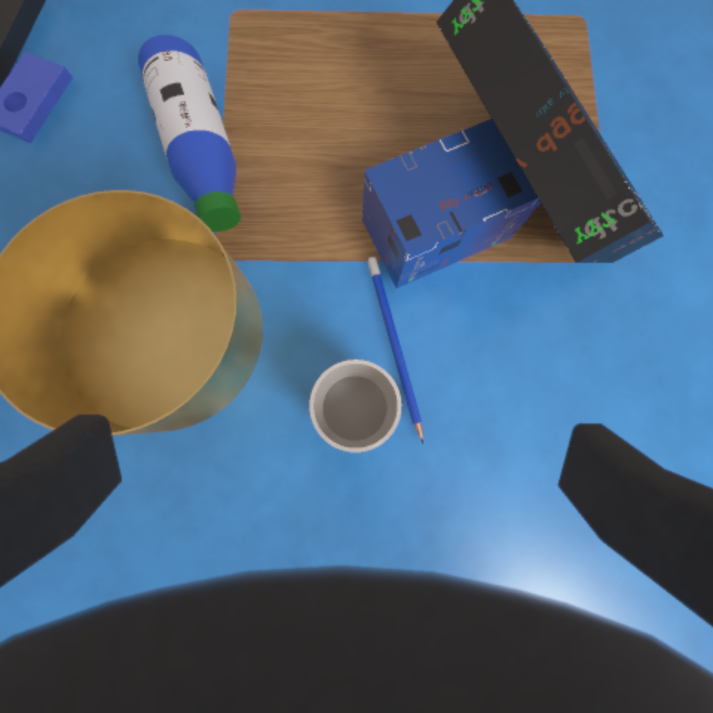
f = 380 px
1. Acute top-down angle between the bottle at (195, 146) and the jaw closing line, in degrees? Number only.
70
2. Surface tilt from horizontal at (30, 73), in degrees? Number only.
0
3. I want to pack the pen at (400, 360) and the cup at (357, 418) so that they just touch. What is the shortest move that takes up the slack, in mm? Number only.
13
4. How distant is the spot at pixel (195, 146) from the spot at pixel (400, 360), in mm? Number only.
209
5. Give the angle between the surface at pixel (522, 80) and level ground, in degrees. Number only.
46
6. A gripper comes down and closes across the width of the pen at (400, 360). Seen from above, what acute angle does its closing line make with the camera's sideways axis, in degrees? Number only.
19
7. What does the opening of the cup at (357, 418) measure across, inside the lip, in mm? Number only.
49
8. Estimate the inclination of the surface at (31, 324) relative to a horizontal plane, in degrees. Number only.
90
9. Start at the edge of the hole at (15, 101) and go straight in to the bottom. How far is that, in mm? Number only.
9
